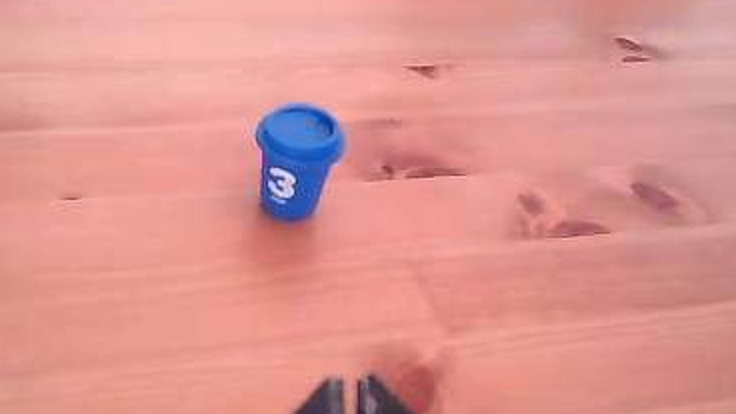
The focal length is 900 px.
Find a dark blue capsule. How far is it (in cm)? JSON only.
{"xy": [299, 161], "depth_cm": 32.4}
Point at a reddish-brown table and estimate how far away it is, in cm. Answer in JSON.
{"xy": [65, 279], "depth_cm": 31.6}
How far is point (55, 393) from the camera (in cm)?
28.5
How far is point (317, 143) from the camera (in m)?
0.325
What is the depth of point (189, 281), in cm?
32.6
